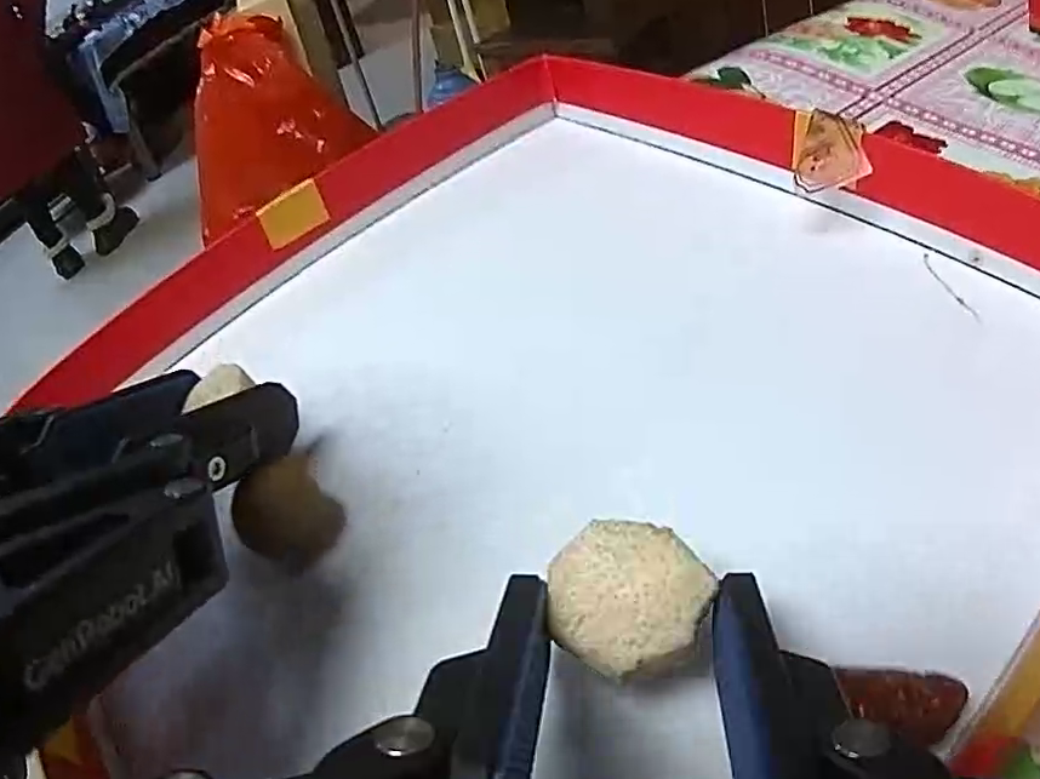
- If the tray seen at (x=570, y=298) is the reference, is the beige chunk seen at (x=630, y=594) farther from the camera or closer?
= closer
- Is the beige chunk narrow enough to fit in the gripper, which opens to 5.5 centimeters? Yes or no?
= Yes
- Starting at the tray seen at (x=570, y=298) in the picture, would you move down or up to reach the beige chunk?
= down
